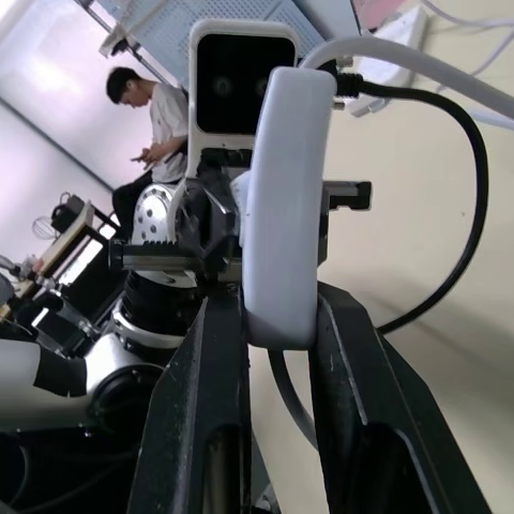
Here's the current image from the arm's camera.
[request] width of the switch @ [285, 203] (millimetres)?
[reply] 14
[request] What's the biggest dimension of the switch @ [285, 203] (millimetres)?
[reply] 56
